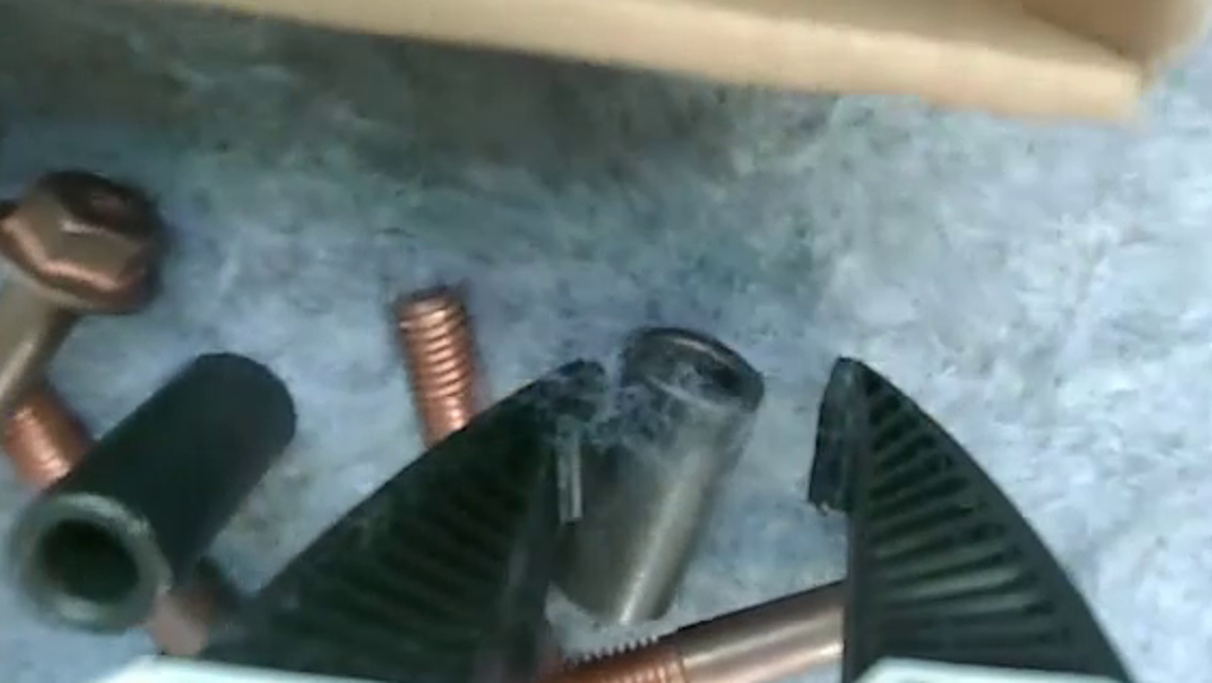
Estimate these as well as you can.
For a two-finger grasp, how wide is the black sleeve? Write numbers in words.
Seventeen millimetres
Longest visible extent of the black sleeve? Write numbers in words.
Thirty-seven millimetres
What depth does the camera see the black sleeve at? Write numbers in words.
One hundred eleven millimetres
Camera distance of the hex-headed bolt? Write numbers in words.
One hundred twelve millimetres
